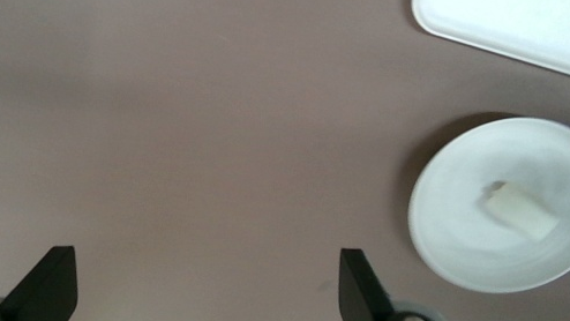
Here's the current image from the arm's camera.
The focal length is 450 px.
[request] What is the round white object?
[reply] A plate or shallow bowl
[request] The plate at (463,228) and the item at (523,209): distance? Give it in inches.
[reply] roughly 2.6 inches
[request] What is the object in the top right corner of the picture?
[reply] A white, flat, tray-like object
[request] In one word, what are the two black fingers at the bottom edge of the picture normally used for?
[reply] Gripping
